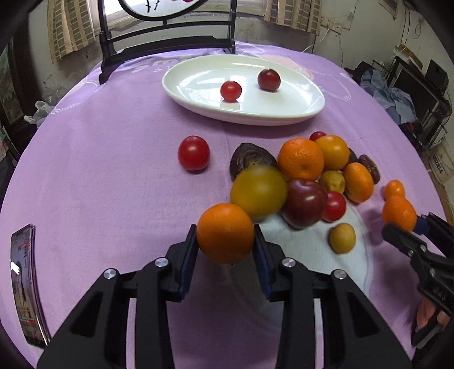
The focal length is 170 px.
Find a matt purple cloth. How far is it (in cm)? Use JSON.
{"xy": [113, 176], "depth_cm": 15.8}
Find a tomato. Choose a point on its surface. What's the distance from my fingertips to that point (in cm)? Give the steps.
Where the fingertips would meet: pixel (224, 232), depth ≈ 13.1 cm
Tomato: pixel (193, 153), depth ≈ 15.0 cm
Ahead = object depth - fingertip depth = 15.0 - 13.1 = 1.9 cm
Right of the fingertips ≈ -2.7 cm
Down from the fingertips ≈ -6.4 cm
Distance = √(ahead² + right² + down²) = √(1.9² + (-2.7)² + (-6.4)²) = 7.2 cm
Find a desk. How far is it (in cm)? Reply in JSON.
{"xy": [85, 148], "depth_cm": 17.6}
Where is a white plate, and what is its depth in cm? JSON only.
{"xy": [309, 113], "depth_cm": 17.5}
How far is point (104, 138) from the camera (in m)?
0.186
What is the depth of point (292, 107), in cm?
23.4
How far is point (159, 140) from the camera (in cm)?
18.8
